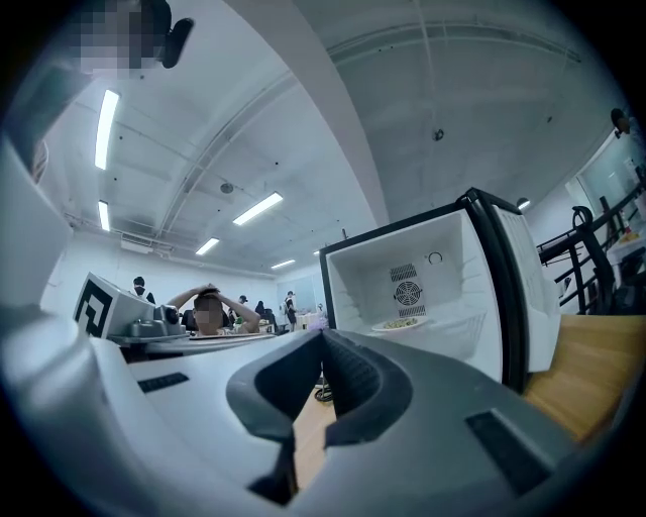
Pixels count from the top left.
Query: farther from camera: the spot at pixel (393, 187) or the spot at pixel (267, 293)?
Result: the spot at pixel (267, 293)
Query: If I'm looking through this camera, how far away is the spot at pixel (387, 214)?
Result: 2.05 metres
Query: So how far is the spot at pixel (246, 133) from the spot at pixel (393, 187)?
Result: 3.04 metres
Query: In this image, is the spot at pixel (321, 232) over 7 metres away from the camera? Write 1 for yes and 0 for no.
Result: 0
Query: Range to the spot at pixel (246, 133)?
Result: 1.81 metres
